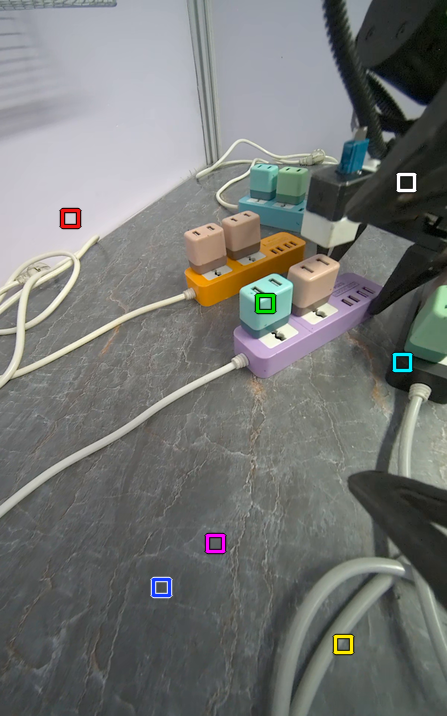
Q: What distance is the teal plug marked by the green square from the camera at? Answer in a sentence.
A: The depth is 210 mm.
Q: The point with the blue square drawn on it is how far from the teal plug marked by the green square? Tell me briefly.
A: Somewhere around 208 mm.
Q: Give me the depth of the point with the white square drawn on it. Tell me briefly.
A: 73 mm or so.
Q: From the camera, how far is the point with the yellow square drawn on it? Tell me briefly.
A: Close to 135 mm.
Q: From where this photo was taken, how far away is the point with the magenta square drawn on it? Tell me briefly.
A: About 169 mm from the camera.
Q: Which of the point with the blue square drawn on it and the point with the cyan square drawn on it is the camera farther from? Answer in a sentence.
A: The point with the cyan square drawn on it sits farther back.
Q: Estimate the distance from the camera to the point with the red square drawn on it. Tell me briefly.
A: Estimated at 447 mm.
